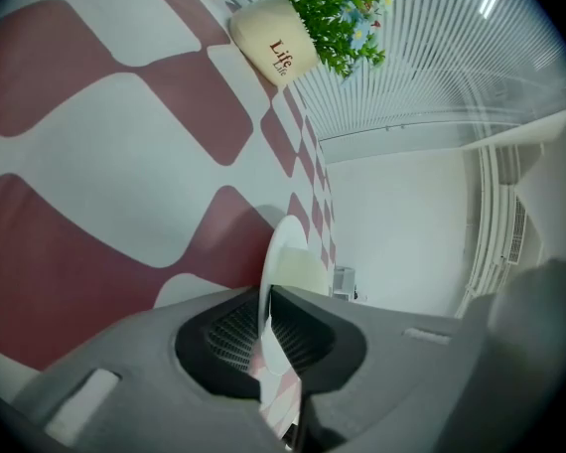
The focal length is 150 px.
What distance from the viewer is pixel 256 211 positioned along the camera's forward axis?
12.8 centimetres

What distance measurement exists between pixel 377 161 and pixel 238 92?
229.4cm

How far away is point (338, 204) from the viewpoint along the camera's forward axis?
224.1cm

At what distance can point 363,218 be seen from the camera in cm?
213.5

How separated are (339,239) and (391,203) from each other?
3.213ft

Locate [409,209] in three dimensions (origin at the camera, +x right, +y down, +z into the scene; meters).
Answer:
(1.816, -0.216, 1.805)

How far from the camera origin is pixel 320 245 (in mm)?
314

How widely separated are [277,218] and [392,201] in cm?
235.6

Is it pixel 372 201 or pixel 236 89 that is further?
pixel 372 201

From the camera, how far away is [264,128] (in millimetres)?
142

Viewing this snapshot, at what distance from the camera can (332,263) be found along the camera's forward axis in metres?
0.439

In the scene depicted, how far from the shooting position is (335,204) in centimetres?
226.0

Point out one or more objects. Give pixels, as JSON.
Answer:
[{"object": "checked table", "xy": [105, 160]}, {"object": "plate", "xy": [278, 251]}]

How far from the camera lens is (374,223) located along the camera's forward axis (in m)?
2.079

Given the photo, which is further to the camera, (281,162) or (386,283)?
(386,283)

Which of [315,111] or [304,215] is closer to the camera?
[304,215]

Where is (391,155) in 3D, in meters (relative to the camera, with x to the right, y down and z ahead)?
(1.505, -0.939, 1.686)

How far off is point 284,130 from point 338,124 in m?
0.743
